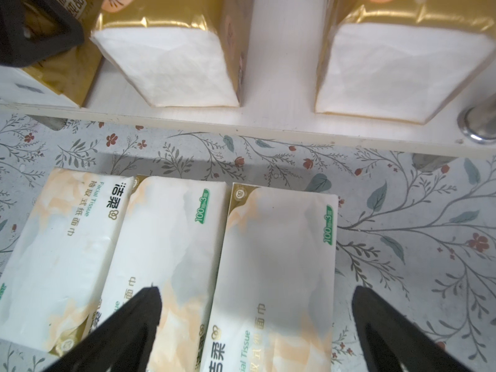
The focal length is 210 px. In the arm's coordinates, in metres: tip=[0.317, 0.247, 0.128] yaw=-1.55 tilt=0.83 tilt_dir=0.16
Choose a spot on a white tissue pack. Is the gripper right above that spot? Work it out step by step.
White tissue pack: at (269, 329)
Where the gripper would land: (268, 289)
Offset right in the picture ≈ 0.001 m
Offset up in the picture ≈ -0.023 m
Picture right, in the arm's axes = (cos(yaw), sin(yaw)) = (cos(-1.55), sin(-1.55)) = (0.021, -1.000)
Picture up, in the arm's axes = (-sin(yaw), cos(yaw)) = (1.000, 0.021)
Move = offset right * picture right + offset up * picture up = 0.001 * (0.021, -1.000) + (-0.023) * (1.000, 0.021) = (-0.023, -0.001) m
Target = tip + move = (0.317, 0.247) + (-0.023, -0.001) = (0.294, 0.246) m
Distance to move = sqrt((-0.023)^2 + (-0.001)^2) = 0.023 m
Lined up (within 0.02 m)? 0.023 >= 0.02, so no
